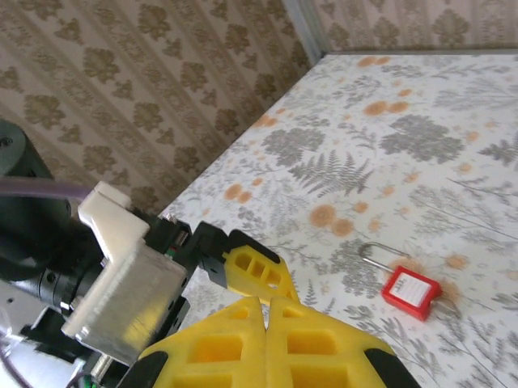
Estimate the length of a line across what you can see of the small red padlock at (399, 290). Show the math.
Actual size ≈ 4.2 cm
Edge pixels: (389, 302), (416, 273)
Apparent size = √((416 − 389)² + (302 − 273)²) = 40 px
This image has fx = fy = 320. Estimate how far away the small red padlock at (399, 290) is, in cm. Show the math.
Distance from the camera = focal length × actual size / apparent size = 320 × 4.2 / 40 = 33.6 cm
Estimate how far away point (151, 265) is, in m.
0.128
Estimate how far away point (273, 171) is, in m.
0.598
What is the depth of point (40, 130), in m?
0.611
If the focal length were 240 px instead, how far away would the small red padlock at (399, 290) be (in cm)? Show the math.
Distance from the camera = focal length × actual size / apparent size = 240 × 4.2 / 40 = 25.2 cm
